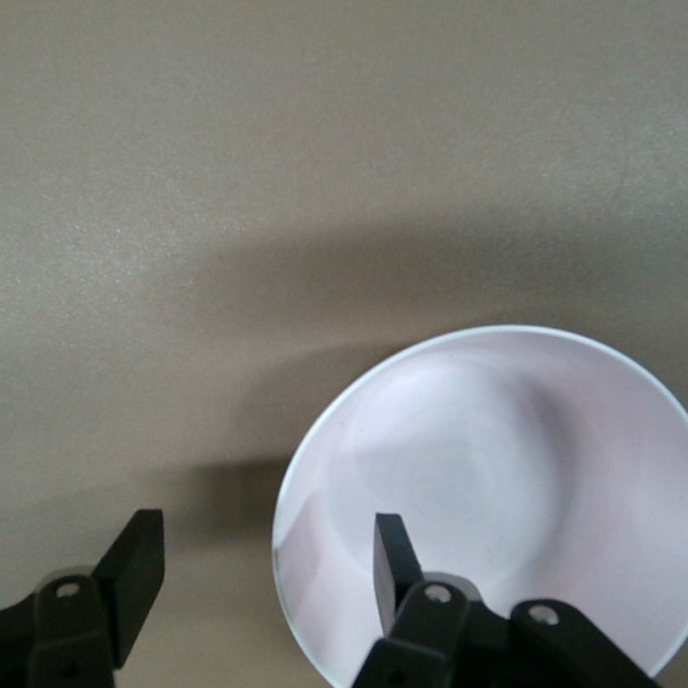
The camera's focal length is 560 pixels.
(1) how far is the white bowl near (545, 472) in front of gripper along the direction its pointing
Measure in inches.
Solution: 0.8 in
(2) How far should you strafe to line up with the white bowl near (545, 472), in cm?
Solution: 9.0 cm to the right
